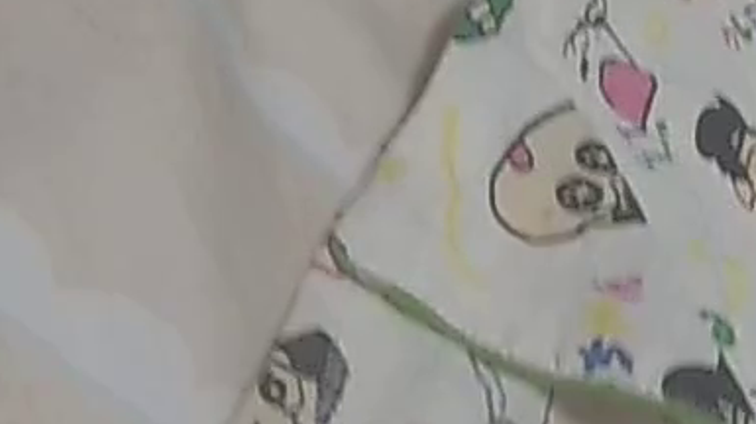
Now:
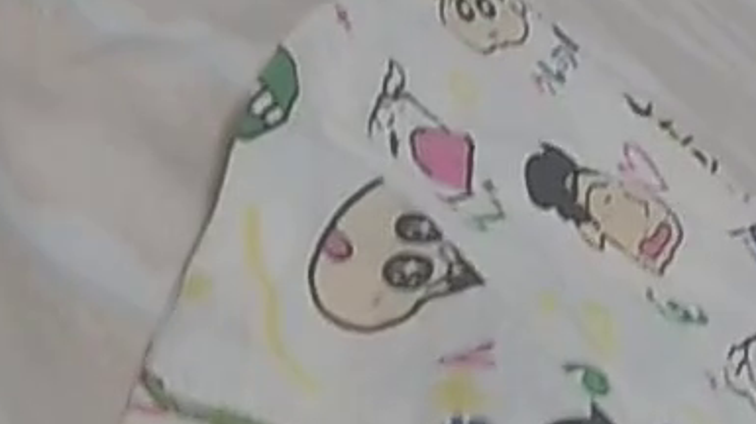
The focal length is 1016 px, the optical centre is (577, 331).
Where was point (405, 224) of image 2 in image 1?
[585, 151]
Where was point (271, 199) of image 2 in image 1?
[471, 102]
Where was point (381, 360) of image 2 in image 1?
[540, 271]
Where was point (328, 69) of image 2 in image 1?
out of view
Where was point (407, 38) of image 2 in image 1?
out of view
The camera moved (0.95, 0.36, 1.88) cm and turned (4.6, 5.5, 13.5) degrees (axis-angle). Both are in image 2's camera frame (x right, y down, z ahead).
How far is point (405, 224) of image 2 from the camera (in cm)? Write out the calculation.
Same point in image 1: (585, 151)
Lens distortion: small
Corrected for the turn = (585, 151) rotated by (-4.6, -5.5, -13.5) degrees = (456, 247)
Disparity in x = 456 - 405 = 51 px
Pixels from centre = 456 - 577 = -121 px
Depth = (focal length × move right - pixels from centre × move ahead) / disparity = (1016 × 0.95 - (-121) × 1.88) / 51 = (965.2 - (-227.48)) / 51 = 1192.68 / 51 = 23.4 cm
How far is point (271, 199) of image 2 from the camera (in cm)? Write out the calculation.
Same point in image 1: (471, 102)
Lens distortion: too large to triangulate
Estimated depth ≈ 21.0 cm
